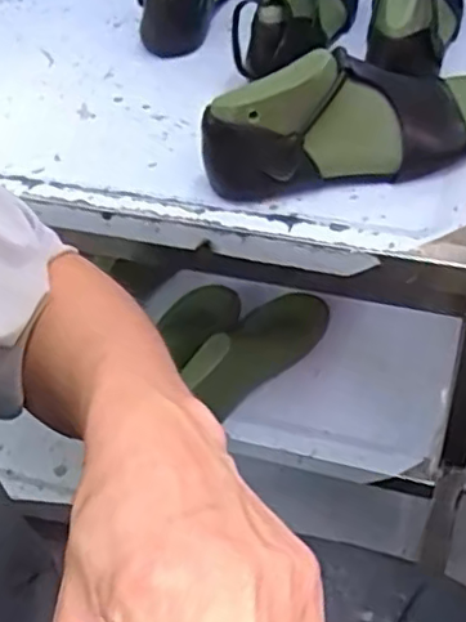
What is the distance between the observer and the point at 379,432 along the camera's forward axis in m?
0.795

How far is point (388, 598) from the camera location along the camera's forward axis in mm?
594

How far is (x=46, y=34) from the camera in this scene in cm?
82.1

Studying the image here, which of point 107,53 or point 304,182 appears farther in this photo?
point 107,53

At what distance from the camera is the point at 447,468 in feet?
2.248

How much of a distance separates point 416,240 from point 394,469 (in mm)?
274

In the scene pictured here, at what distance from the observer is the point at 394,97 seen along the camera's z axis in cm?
56.9

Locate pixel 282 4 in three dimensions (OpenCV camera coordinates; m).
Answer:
(0.043, -0.261, 0.641)

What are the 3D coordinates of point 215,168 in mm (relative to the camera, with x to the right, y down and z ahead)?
(-13, -109, 575)

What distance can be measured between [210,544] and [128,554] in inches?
0.95

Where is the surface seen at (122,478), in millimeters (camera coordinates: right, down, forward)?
(-36, 55, 250)

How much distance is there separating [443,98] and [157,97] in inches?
10.36

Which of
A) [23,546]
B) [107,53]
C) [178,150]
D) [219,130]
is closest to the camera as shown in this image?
[23,546]

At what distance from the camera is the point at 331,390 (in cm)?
81.2

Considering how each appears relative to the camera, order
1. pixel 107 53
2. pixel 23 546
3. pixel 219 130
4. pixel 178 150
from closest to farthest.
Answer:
1. pixel 23 546
2. pixel 219 130
3. pixel 178 150
4. pixel 107 53

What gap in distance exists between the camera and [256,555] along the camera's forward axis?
0.750 feet

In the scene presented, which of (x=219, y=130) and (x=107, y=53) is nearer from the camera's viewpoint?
(x=219, y=130)

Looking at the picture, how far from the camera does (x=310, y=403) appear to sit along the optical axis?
2.694ft

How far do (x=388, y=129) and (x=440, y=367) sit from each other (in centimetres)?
29.2

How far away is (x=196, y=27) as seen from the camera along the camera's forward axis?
754mm

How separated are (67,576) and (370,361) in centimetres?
59.1

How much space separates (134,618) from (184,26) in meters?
0.651

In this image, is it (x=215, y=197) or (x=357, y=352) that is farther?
(x=357, y=352)
